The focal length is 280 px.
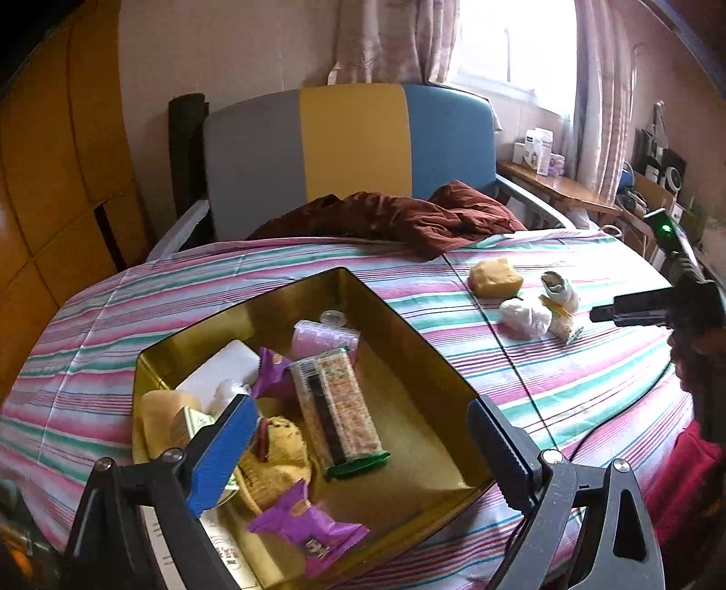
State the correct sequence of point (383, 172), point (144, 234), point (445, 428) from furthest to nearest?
point (144, 234) → point (383, 172) → point (445, 428)

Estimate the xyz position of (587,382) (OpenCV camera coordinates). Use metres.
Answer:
(0.275, 0.078, 0.250)

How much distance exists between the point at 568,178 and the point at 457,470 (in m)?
1.75

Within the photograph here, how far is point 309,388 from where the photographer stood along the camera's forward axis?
0.22m

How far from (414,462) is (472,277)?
28.0 cm

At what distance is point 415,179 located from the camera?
0.92m

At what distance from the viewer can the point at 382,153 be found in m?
0.86

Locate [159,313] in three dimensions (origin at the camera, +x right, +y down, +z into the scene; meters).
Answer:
(-0.332, -0.007, 0.373)

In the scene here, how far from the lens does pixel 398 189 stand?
932 mm

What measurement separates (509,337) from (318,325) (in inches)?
9.04

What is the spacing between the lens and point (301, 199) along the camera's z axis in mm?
915

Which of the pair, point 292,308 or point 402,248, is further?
point 402,248

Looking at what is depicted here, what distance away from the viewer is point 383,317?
288mm

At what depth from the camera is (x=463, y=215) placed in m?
0.49

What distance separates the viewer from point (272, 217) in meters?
0.94

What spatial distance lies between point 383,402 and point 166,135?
4.707ft

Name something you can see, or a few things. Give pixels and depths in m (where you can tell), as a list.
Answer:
- brown plush toy [277, 458]: 0.171 m
- long snack bar [338, 403]: 0.218 m
- rumpled brown cloth [399, 218]: 0.443 m
- gold-lined tin box [422, 345]: 0.243 m
- black cable [618, 414]
- pink roll [322, 336]: 0.270 m
